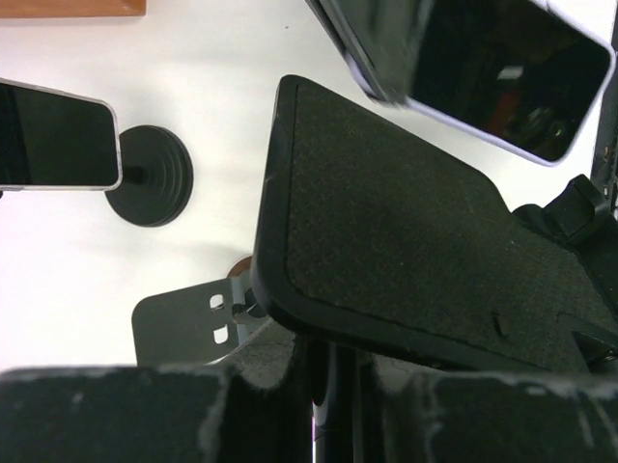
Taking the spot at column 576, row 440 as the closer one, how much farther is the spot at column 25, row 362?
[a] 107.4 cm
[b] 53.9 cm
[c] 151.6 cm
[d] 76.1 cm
[b] 53.9 cm
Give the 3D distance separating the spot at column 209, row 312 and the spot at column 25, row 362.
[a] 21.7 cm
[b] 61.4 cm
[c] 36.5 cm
[c] 36.5 cm
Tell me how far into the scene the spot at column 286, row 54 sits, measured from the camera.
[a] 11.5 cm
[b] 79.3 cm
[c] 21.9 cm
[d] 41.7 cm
[d] 41.7 cm
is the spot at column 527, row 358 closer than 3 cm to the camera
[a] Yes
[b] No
[b] No
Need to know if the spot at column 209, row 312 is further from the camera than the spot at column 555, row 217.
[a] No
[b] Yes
[b] Yes
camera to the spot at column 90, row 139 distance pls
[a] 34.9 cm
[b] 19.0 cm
[a] 34.9 cm
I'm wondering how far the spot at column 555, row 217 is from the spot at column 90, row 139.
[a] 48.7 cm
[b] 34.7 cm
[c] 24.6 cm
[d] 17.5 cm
[b] 34.7 cm
